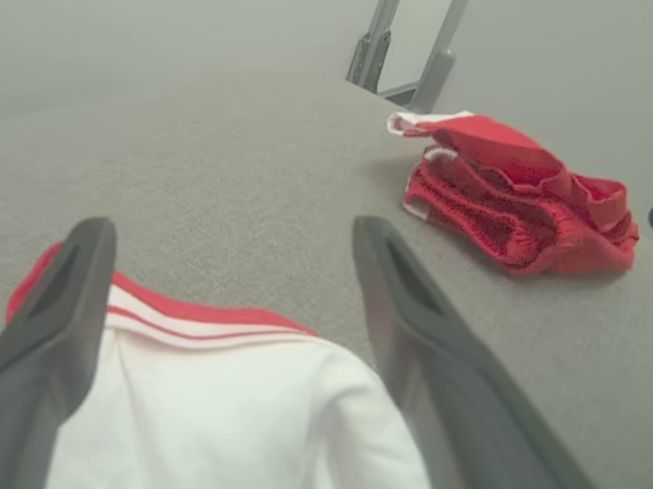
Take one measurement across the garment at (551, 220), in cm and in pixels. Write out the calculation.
Physical span ≈ 14.8 cm
Edges: (422, 154), (633, 262)
Span in pixels = √((633 - 422)² + (262 - 154)²) = 237 px
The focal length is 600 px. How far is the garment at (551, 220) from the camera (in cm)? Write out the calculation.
Distance from the camera = focal length · physical span / span in pixels = 600 · 14.8 / 237 = 37.5 cm
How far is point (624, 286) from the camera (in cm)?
39.4
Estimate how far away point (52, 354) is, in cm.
7.6
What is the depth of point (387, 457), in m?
0.156
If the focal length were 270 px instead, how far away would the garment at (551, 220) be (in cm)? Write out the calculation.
Distance from the camera = focal length · physical span / span in pixels = 270 · 14.8 / 237 = 16.9 cm
